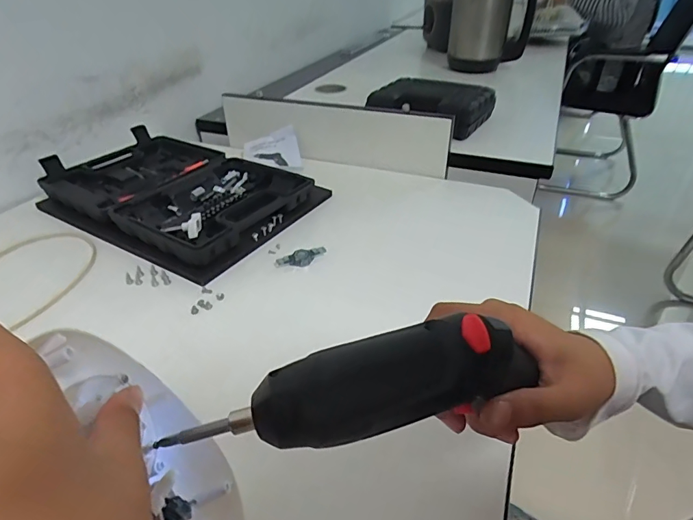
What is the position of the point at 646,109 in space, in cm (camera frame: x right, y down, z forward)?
(139.6, -70.2, 205.1)

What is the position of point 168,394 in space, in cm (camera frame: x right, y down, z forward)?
(-10.3, 7.8, 25.5)

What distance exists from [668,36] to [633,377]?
2.261m

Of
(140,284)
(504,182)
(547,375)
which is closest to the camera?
(547,375)

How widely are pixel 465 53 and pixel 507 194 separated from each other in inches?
36.37

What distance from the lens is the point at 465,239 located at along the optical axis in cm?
71.1

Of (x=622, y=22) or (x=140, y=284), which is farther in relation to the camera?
(x=622, y=22)

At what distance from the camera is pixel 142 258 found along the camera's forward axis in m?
0.512

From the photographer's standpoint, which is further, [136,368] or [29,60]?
[29,60]

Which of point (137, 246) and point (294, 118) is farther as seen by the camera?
point (294, 118)

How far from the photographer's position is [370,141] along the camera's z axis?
689 mm

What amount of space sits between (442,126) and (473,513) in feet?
1.643

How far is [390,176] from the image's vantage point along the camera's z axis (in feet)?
2.322

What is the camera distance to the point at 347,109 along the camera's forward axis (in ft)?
2.237

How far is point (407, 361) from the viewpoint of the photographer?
0.630ft

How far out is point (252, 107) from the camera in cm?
73.4

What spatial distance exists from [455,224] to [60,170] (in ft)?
1.933

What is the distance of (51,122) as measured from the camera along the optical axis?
652mm

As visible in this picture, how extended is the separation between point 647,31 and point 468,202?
1.791 meters

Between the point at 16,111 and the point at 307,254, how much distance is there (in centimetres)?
46.9

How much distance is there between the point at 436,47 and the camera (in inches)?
55.40

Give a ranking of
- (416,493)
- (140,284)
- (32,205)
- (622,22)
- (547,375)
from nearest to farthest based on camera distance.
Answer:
(547,375) < (416,493) < (140,284) < (32,205) < (622,22)

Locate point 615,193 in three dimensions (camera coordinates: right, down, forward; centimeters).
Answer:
(124.3, -30.9, 204.0)
